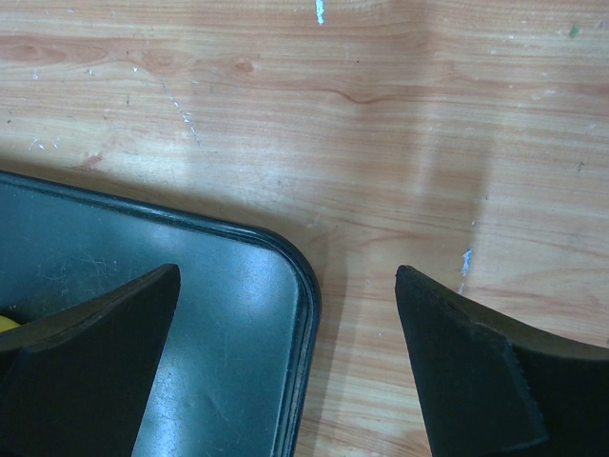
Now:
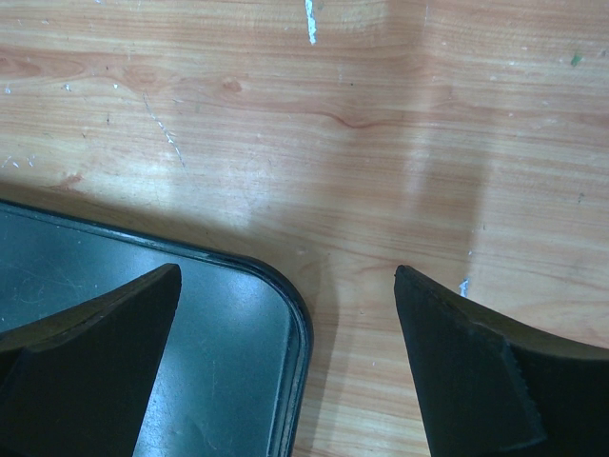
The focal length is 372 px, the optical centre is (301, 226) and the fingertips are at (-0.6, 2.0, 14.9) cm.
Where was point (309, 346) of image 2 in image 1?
[317, 317]
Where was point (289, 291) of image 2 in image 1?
[300, 261]
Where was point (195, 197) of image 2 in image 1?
[209, 174]
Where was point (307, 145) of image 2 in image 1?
[316, 121]
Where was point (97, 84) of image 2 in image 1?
[118, 68]
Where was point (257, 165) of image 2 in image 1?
[268, 141]
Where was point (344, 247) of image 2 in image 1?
[352, 219]
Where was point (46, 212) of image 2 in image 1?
[70, 188]
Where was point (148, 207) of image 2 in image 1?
[165, 184]
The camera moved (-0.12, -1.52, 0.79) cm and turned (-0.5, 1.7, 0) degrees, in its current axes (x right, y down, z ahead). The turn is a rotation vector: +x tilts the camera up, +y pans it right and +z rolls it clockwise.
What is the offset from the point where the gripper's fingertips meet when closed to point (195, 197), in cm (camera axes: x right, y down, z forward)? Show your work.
Same point in image 1: (209, 174)
Lens distortion: small
Without the rotation = (209, 174) rotated by (0.5, -1.7, 0) degrees = (197, 170)
Disparity in y = 170 - 197 = -27 px
Pixels from centre = 170 - 226 = -56 px
Depth = (focal length × move down - pixels from centre × move ahead) / disparity = (372 × (-1.52) - (-56) × 0.79) / (-27) = (-565.44 - (-44.24)) / (-27) = -521.2 / (-27) = 19.3 cm
Right of the camera = (x - centre x) × depth / focal length = (195 - 301) × 19.3 / 372 = -5.5 cm
Down from the camera = (y - centre y) × depth / focal length = (197 - 226) × 19.3 / 372 = -1.5 cm
Offset = (right, down, depth) - fingertips = (-5.5, -1.5, 19.3) - (-0.6, 2.0, 14.9) = (-4.9, -3.5, 4.4) cm
If I closed now, would that point be between the fingertips? no
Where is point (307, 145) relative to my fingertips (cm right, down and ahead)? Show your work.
Same point in image 1: (316, 121)
Lens distortion: small
Without the rotation = (316, 121) rotated by (0.5, -1.7, 0) degrees = (305, 118)
Disparity in y = 118 - 145 = -27 px
Pixels from centre = 118 - 226 = -108 px
Depth = (focal length × move down - pixels from centre × move ahead) / disparity = (372 × (-1.52) - (-108) × 0.79) / (-27) = (-565.44 - (-85.32)) / (-27) = -480.12 / (-27) = 17.8 cm
Right of the camera = (x - centre x) × depth / focal length = (307 - 301) × 17.8 / 372 = 0.3 cm
Down from the camera = (y - centre y) × depth / focal length = (145 - 226) × 17.8 / 372 = -3.9 cm
Offset = (right, down, depth) - fingertips = (0.3, -3.9, 17.8) - (-0.6, 2.0, 14.9) = (0.9, -5.9, 2.9) cm
If I closed now, would that point be between the fingertips? no
